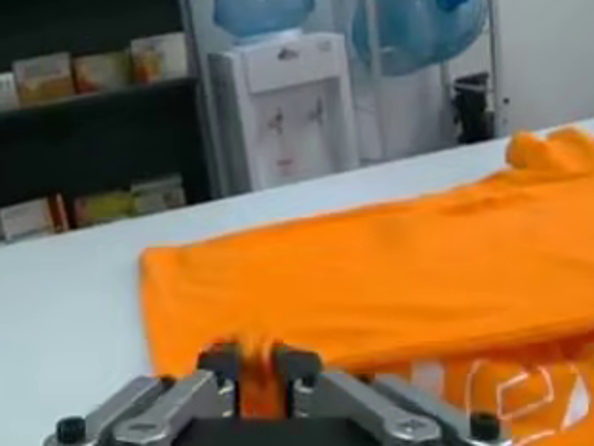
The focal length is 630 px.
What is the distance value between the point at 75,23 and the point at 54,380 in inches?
59.66

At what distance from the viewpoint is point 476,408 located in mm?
274

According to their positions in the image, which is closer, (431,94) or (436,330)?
(436,330)

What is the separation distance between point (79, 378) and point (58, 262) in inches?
8.13

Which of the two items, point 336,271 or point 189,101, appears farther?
point 189,101

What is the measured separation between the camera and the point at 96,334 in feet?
1.258

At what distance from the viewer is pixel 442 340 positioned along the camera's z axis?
1.042 ft

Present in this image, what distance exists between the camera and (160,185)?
5.681ft

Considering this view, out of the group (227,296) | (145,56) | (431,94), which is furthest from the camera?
(431,94)

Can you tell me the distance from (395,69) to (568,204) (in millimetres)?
1312

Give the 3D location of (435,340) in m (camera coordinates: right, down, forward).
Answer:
(0.066, 0.057, 0.318)

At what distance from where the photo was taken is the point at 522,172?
0.551 metres

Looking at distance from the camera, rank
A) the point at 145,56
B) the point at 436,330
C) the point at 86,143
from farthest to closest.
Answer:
the point at 86,143 → the point at 145,56 → the point at 436,330

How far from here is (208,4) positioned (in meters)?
1.697

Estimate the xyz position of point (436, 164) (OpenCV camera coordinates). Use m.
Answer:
(0.133, -0.056, 0.627)

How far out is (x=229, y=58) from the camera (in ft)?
4.818

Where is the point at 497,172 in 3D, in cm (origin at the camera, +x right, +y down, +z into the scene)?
(17.1, -4.4, 56.5)

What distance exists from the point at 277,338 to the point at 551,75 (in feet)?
6.708

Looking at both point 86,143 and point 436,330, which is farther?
point 86,143

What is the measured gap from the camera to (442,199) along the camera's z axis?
1.687 ft

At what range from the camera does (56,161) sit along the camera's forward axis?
170.7 centimetres

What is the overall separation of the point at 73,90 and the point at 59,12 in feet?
0.727

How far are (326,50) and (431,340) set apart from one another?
1.279 m
